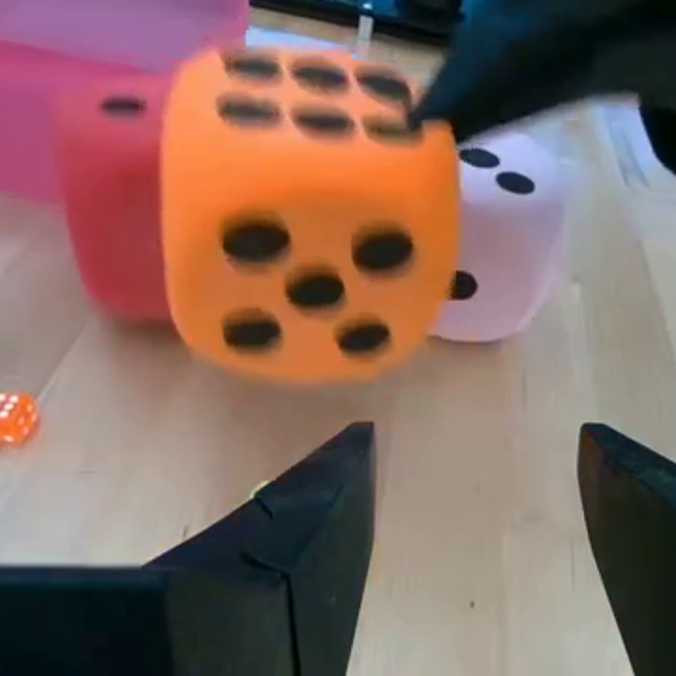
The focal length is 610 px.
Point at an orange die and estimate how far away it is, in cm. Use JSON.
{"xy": [8, 419], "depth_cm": 22.4}
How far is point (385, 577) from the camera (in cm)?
21.8
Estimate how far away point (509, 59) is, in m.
0.169
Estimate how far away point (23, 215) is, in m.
0.309
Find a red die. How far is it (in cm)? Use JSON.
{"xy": [96, 138], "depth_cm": 21.4}
